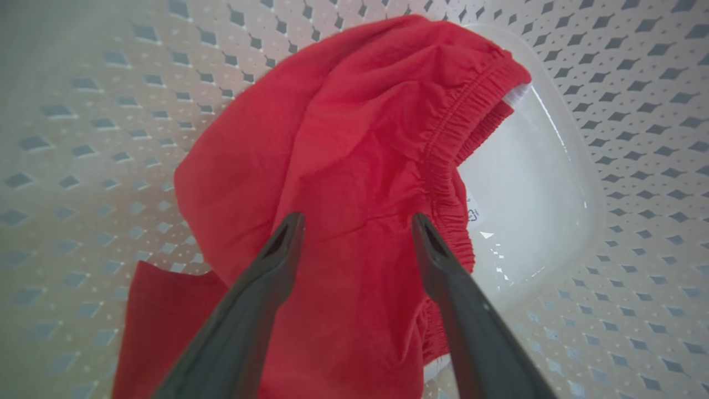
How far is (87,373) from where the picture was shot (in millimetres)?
99

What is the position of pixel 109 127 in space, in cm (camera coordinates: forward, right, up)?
(12.1, -11.7, 4.0)

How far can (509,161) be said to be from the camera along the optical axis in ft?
0.651

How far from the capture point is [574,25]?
134 mm

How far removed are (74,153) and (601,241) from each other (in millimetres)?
287

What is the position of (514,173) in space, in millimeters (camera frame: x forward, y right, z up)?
(199, 118, 29)

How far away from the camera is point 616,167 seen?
15.2 centimetres

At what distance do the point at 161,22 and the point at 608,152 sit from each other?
236mm

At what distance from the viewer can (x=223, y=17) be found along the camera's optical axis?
11.3 cm

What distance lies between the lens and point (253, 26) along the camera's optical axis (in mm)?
127

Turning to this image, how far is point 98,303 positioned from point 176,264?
2.08 inches

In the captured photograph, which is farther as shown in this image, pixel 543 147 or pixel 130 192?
pixel 543 147

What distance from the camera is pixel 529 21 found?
14.9 centimetres

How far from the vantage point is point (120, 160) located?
0.445 ft

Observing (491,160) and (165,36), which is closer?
(165,36)

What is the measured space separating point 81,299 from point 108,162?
67 millimetres

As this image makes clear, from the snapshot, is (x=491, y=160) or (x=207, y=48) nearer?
(x=207, y=48)
